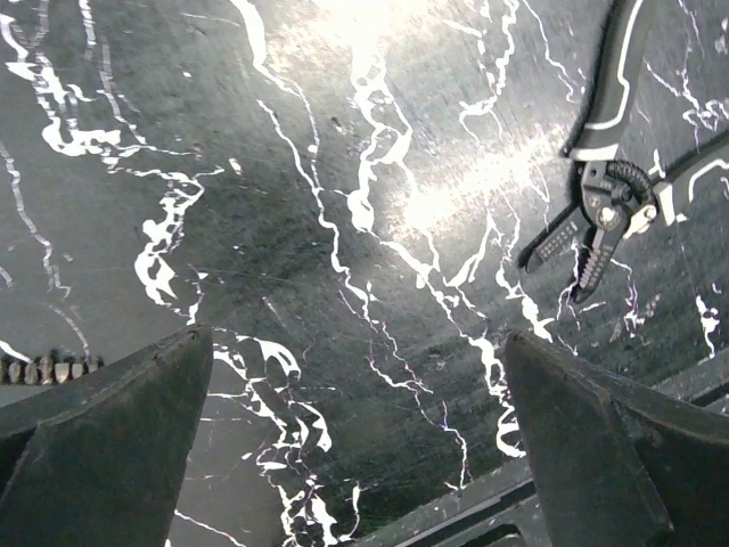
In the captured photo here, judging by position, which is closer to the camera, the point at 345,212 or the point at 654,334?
the point at 345,212

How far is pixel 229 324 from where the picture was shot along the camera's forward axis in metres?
0.255

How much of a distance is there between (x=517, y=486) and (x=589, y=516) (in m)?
0.244

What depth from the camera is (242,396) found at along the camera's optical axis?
268 millimetres

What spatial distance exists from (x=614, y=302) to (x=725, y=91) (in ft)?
0.403

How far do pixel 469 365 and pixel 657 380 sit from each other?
125mm

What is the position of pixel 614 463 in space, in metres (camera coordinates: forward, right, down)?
(0.086, 0.044, 0.033)

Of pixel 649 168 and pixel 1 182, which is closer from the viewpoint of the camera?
pixel 1 182

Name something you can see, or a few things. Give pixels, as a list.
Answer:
- wire-stripper pliers (620, 188)

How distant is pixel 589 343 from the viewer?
0.288 meters

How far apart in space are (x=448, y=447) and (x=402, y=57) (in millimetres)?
218

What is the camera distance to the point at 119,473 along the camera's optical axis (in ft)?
0.307

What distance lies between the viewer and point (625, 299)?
0.282m

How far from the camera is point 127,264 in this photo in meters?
0.239

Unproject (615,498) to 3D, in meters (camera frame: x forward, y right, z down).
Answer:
(0.085, 0.044, 0.039)

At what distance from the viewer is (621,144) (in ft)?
0.838

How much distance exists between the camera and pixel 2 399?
0.813ft
